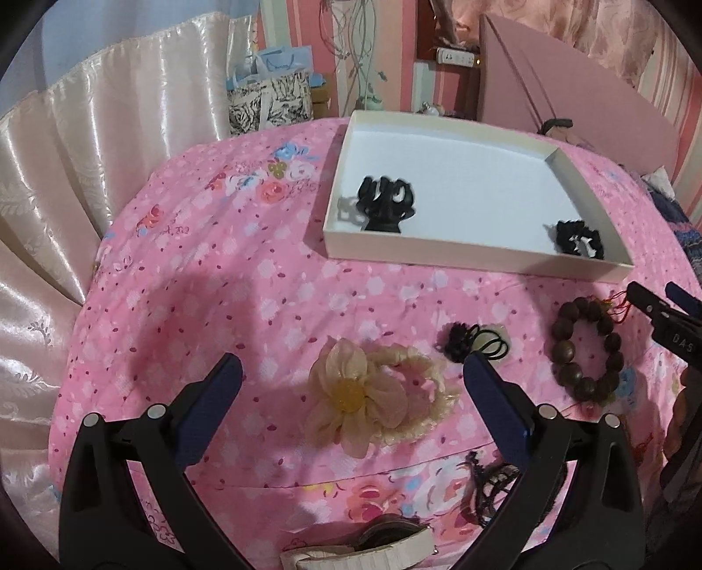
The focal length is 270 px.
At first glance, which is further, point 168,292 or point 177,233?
point 177,233

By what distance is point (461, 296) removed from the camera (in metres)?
0.196

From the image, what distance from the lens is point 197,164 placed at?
32.2 centimetres

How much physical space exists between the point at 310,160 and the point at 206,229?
0.151m

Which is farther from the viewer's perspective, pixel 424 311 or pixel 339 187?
pixel 339 187

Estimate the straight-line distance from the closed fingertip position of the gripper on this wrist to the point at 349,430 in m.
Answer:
0.050

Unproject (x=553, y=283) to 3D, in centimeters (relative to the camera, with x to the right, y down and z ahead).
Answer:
(18.6, 0.4, 19.9)

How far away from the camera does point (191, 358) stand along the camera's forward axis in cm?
16.5

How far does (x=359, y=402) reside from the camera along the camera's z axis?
0.455 ft

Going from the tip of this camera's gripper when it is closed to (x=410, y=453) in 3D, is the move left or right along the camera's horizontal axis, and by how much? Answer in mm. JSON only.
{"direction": "right", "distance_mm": 36}

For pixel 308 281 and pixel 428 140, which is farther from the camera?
pixel 428 140

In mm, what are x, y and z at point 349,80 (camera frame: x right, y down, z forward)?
(-7, -736, 807)

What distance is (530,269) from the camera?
198 millimetres

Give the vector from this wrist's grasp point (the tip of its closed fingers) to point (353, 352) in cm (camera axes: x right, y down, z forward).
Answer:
(0.2, 1.0, 3.2)

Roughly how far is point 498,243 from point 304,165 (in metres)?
0.229

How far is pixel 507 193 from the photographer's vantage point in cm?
26.7

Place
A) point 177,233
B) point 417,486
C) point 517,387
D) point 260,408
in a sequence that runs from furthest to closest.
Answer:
point 177,233 → point 260,408 → point 417,486 → point 517,387

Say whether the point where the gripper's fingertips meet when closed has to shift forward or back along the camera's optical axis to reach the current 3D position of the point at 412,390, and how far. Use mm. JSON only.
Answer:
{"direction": "forward", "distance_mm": 27}

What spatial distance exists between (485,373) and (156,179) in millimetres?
447

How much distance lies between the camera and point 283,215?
24.6 cm

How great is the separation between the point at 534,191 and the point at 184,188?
0.443 metres

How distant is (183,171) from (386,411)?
0.391 m

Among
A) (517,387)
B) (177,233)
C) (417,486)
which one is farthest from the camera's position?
(177,233)

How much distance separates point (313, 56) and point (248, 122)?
0.481m

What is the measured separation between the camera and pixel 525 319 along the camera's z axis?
182 millimetres

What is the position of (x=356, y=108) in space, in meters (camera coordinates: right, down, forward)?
(0.023, -0.650, 0.886)

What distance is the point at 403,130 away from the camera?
33.4 cm
